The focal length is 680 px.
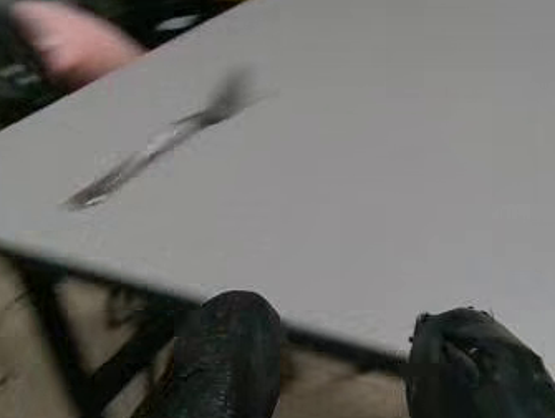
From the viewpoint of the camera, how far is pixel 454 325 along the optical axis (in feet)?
0.271

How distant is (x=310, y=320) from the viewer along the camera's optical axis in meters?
0.304

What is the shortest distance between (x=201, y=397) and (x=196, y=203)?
35.3 centimetres

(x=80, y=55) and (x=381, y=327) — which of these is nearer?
(x=381, y=327)

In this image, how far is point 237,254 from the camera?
363 millimetres

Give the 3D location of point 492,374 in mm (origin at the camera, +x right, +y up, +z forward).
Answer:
(23, -18, 71)

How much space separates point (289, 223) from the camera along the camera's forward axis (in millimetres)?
381

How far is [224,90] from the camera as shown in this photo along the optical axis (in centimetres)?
56.9

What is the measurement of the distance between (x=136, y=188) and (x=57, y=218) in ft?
0.177

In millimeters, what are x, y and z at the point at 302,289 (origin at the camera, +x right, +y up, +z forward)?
(13, -40, 326)

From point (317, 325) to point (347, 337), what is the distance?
0.055 feet

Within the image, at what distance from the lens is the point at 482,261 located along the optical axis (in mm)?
316

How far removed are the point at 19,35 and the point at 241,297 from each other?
36.24 inches

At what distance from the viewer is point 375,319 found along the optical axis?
0.297m

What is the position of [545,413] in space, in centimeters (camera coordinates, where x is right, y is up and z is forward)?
(2.7, -2.0, 6.5)

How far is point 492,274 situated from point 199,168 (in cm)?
22.1

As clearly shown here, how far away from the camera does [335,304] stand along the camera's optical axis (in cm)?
31.2

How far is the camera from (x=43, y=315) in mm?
527

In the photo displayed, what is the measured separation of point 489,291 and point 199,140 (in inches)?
10.25
